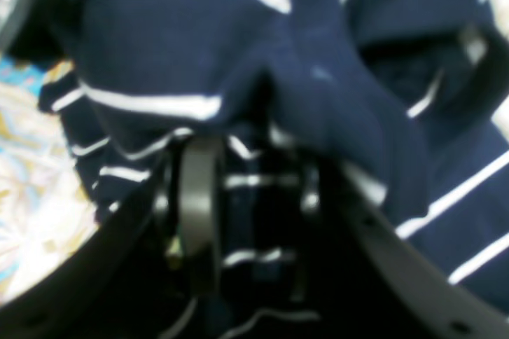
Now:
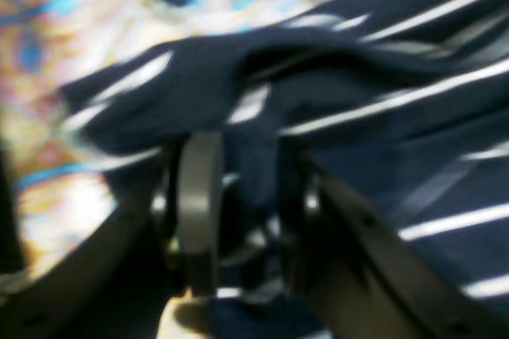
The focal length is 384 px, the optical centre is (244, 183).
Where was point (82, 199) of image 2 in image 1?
out of view
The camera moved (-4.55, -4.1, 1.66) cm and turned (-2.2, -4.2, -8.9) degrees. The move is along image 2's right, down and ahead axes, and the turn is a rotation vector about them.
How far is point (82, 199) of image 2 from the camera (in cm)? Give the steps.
Match in image 1: out of view, so can't triangulate
Depth by eye ≈ 19.1 cm
